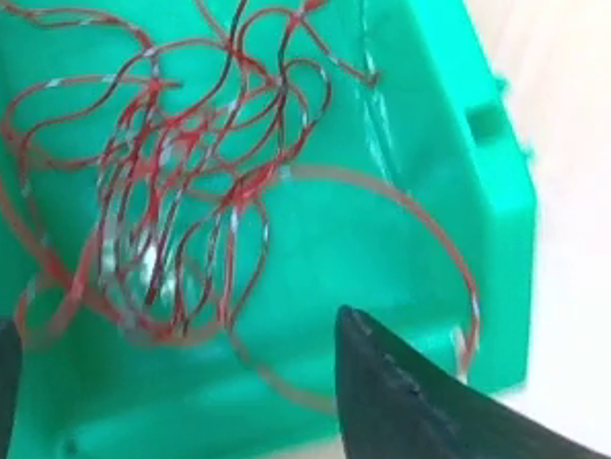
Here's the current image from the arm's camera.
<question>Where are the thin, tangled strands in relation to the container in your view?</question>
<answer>Inside the container</answer>
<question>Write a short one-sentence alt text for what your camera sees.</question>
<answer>A tangle of thin red cords or wires lies in a green plastic bin, with dark gripper fingers at the edges of the view.</answer>
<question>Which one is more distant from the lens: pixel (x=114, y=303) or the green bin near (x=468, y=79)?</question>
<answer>pixel (x=114, y=303)</answer>
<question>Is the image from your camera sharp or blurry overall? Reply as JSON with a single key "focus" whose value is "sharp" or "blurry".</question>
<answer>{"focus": "blurry"}</answer>
